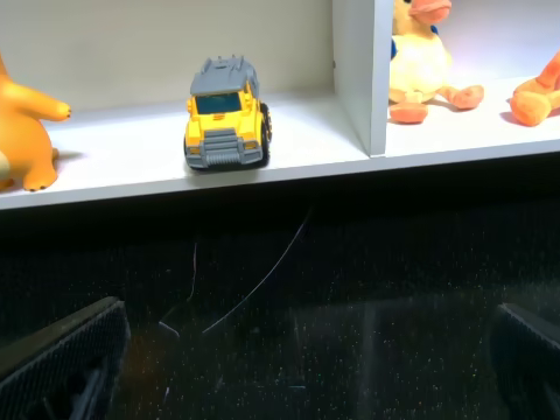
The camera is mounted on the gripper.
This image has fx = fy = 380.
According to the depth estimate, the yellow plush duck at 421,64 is 13.1 inches from the camera.
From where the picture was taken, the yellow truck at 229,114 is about 10.0 inches away.
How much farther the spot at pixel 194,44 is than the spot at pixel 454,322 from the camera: 5.6 inches.
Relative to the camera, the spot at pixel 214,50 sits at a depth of 16.6 inches.
